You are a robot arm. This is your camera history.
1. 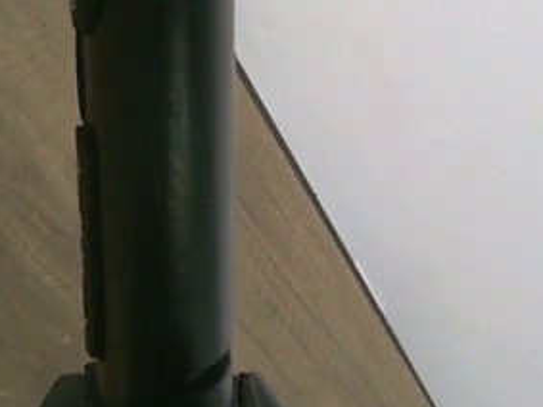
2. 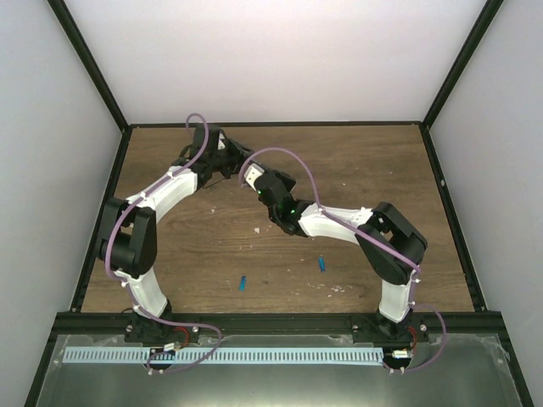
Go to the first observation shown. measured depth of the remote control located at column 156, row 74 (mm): 56
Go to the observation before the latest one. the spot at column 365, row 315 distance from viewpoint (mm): 513
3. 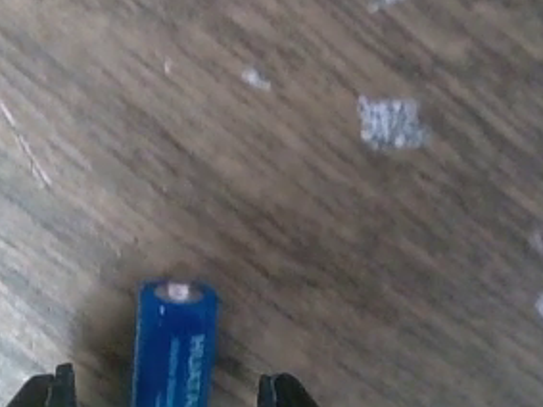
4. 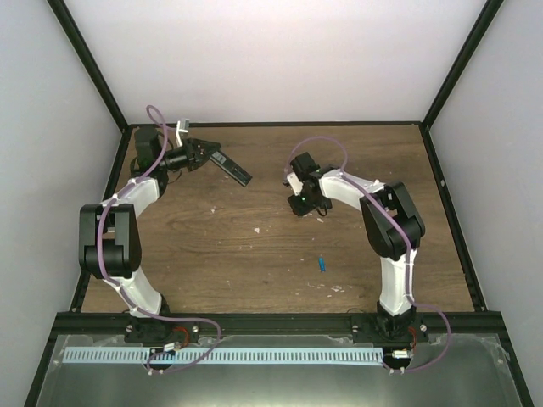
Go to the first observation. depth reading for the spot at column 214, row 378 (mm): 65
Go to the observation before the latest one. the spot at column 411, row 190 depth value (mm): 100
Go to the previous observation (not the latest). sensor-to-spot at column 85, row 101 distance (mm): 95
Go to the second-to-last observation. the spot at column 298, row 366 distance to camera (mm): 105
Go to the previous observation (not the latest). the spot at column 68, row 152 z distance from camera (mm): 96
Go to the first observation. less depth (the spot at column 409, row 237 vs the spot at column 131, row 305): spot at column 131, row 305
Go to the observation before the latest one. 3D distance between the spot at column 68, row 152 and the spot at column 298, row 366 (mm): 42
